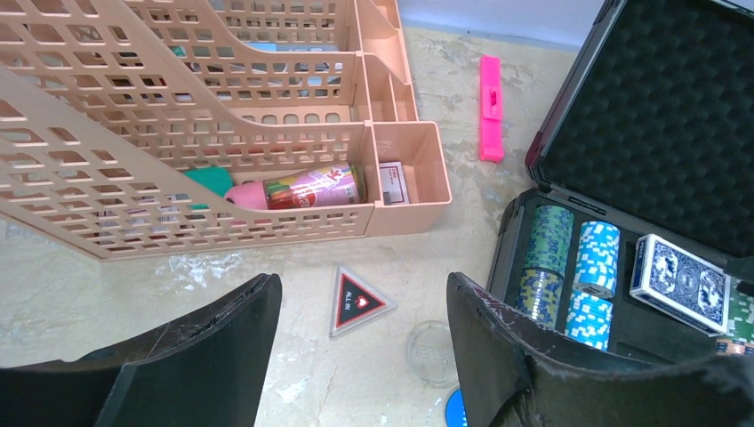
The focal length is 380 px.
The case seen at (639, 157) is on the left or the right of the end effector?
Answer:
right
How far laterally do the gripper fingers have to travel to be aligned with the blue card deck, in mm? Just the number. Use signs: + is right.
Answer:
+299
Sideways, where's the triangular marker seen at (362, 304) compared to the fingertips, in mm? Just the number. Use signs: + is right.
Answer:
-12
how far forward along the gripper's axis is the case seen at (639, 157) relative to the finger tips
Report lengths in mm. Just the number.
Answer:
235
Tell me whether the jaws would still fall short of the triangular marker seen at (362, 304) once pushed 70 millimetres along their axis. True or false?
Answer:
true
